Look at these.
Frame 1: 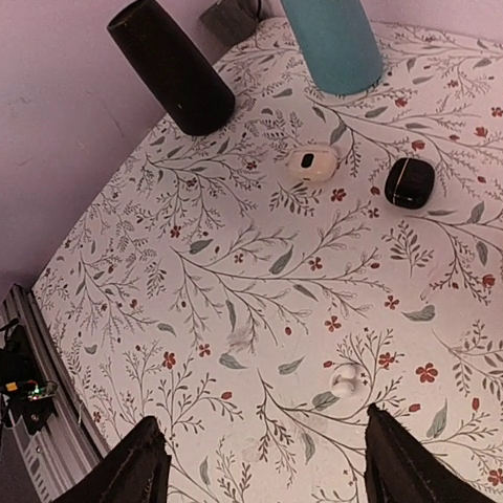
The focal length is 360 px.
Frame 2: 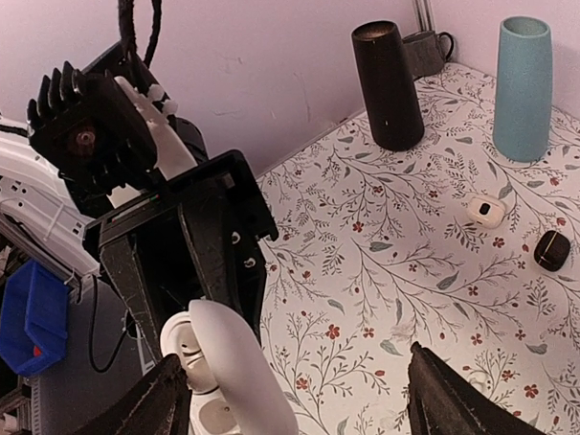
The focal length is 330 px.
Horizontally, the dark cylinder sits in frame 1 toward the left.
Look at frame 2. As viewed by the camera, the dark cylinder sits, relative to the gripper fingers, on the right.
